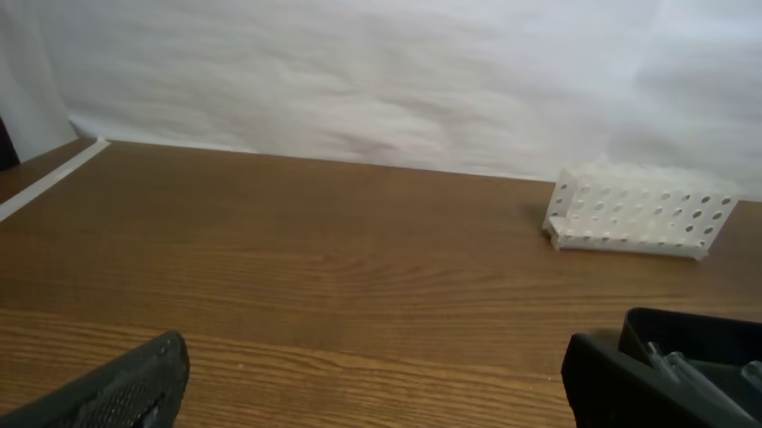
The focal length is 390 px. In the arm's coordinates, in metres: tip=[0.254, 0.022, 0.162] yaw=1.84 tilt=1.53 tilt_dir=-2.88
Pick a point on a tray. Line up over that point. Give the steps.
Tray: pixel (704, 339)
Spot straight below the gripper: below the picture
Error right in the picture ≈ 0.276 m
Error up in the picture ≈ 0.177 m
Picture right, in the arm's axes = (cos(yaw), sin(yaw)) = (cos(1.84), sin(1.84)) = (-0.266, 0.964)
Picture up, in the arm's axes = (-sin(yaw), cos(yaw)) = (-0.964, -0.266)
Move = error right * picture right + error up * picture up = 0.276 * (-0.266, 0.964) + 0.177 * (-0.964, -0.266) = (-0.244, 0.219) m
Goal = tip + move = (0.254, 0.022) + (-0.244, 0.219) = (0.010, 0.241) m
Length of the move = sqrt((-0.244)^2 + 0.219^2) = 0.328 m
Lined up before the move (within 0.02 m)? 0.328 >= 0.02, so no
